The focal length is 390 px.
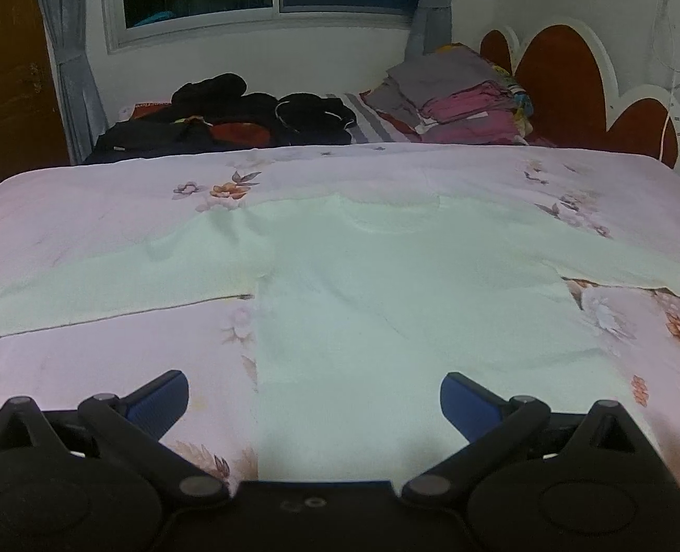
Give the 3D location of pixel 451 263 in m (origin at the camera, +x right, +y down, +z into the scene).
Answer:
(0.133, -0.015, 0.450)

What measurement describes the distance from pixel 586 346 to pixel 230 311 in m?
0.39

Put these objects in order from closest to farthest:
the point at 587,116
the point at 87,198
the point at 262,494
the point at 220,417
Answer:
the point at 262,494, the point at 220,417, the point at 87,198, the point at 587,116

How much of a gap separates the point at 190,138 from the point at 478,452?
1280 millimetres

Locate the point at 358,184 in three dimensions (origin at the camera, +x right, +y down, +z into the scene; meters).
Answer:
(0.029, -0.137, 0.573)

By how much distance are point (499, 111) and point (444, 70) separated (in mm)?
336

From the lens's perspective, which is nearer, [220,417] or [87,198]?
[220,417]

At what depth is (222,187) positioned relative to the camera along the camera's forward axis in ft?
1.80

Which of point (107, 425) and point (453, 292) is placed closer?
point (107, 425)

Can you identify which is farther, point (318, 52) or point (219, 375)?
point (318, 52)

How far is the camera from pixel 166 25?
150.6 centimetres

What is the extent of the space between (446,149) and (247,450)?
0.63 m

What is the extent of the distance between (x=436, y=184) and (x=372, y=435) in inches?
16.76

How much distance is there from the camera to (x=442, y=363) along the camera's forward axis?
0.34m

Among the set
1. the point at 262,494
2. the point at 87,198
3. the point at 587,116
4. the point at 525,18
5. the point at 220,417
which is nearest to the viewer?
the point at 262,494

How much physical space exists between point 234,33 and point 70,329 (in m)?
1.82

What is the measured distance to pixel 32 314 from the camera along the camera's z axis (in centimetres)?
33.2

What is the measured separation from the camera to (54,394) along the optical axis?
273 mm

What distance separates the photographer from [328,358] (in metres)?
0.34

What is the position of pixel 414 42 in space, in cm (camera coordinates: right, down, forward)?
(41.8, -125.0, 178.7)

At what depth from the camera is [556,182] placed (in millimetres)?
650

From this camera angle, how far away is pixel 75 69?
1.34m

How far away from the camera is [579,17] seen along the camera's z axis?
1164 millimetres
